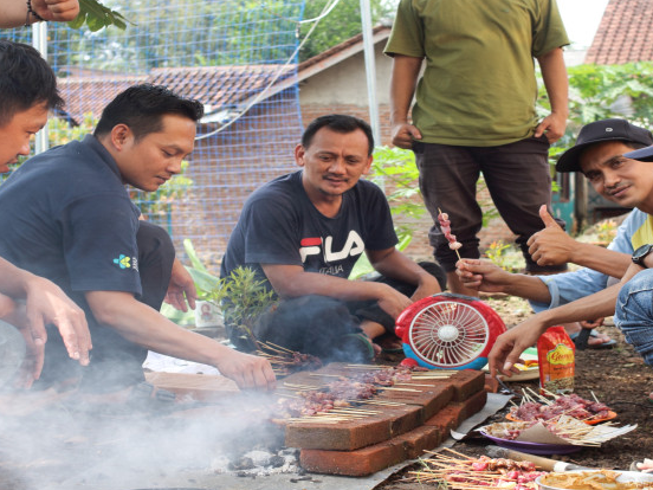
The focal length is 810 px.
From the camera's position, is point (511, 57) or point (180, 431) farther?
point (511, 57)

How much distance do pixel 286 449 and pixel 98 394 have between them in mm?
945

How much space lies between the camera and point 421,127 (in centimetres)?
551

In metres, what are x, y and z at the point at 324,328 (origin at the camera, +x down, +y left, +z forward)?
(0.48, 0.01, 4.70)

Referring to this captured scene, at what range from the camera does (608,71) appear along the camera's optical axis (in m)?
14.0

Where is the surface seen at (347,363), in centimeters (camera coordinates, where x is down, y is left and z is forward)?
(63, -11, 431)

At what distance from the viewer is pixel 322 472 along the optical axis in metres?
3.05

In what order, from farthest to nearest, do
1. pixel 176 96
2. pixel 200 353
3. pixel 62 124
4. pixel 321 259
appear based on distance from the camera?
pixel 62 124 > pixel 321 259 > pixel 176 96 > pixel 200 353

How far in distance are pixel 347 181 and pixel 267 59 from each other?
715cm

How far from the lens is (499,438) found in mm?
3260

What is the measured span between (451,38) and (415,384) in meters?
2.66

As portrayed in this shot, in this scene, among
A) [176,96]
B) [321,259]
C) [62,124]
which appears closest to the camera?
[176,96]

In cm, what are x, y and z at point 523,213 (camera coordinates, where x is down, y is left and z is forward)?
(-21, -135, 549)

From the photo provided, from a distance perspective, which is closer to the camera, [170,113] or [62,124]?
[170,113]

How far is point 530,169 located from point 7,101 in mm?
3543

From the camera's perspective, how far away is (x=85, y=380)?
373 cm

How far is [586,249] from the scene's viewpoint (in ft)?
12.5

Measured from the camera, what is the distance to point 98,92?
1219 centimetres

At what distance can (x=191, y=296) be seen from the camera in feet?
14.0

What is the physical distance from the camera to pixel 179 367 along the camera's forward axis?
204 inches

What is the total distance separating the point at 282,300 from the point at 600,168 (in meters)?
1.96

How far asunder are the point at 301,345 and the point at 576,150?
192cm

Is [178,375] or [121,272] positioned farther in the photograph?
[178,375]
